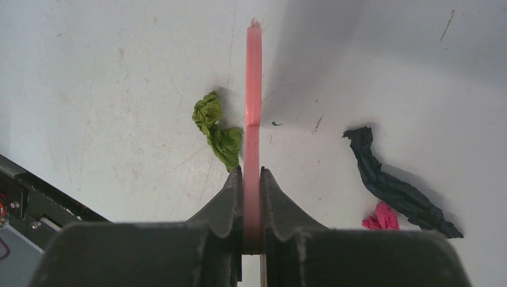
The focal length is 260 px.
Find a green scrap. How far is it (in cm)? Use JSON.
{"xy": [224, 137], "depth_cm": 30.9}
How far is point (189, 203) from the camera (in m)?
0.356
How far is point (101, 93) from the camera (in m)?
0.377
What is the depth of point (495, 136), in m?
0.224
